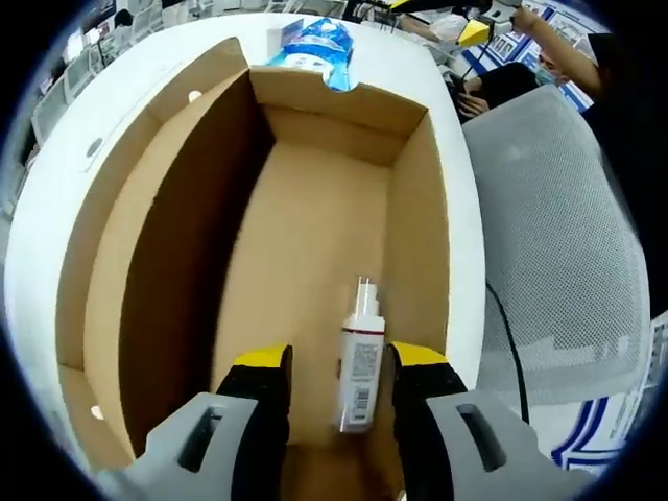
- Say whether point (462, 132) is located less than 440 mm from the camera that shot this. Return a boolean.
= True
- Along the viewing direction, how far away is the bottle located at (359, 366)? Answer in mm. Digits only.
= 133
- What distance is the open box located at (314, 209) from the camera at? Answer in mm. Digits only.
= 191
- distance from the bottle located at (359, 366) to point (244, 252)? Answer in mm. Digits only.
= 122
- What depth does the camera see point (405, 292) at? Answer in mm. Digits only.
= 139
